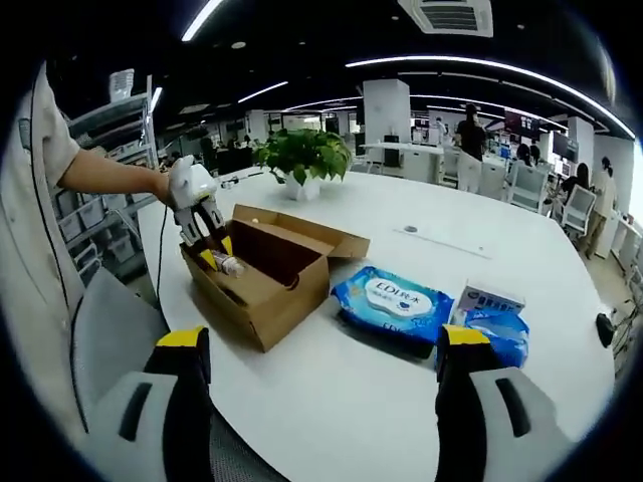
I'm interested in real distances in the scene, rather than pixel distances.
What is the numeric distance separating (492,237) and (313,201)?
2.151 feet

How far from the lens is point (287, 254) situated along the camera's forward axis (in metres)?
0.382

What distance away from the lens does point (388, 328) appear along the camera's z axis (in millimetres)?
249

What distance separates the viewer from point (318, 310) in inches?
13.32

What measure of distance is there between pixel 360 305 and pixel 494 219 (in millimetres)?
674

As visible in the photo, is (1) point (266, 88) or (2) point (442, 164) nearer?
(2) point (442, 164)

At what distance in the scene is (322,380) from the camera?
0.228 m

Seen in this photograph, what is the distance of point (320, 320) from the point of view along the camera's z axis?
0.319 metres

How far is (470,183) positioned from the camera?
217.0 centimetres

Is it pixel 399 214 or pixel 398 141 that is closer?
pixel 399 214

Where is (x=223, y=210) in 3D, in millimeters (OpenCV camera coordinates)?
(-422, -114, 830)

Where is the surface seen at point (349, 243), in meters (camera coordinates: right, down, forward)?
(0.044, 0.011, 0.354)

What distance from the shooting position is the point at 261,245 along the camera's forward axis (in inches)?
17.01

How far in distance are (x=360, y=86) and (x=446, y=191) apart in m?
5.732

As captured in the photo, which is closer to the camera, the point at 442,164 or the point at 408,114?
the point at 442,164

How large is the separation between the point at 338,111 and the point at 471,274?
623.6 cm

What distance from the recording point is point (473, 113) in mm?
1755
